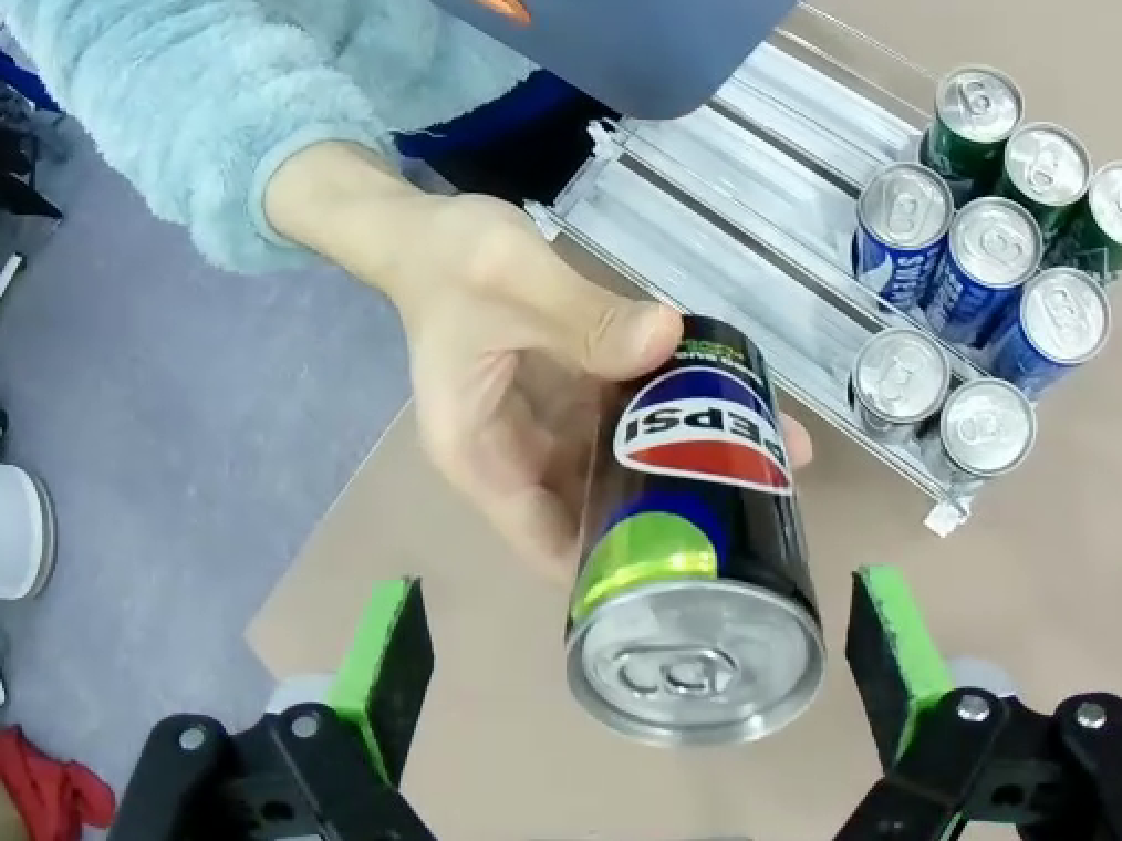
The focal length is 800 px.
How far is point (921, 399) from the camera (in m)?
0.404
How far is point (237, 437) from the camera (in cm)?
170.5
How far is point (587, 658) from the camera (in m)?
0.145
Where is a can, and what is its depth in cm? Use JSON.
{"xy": [693, 614], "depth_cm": 13.7}
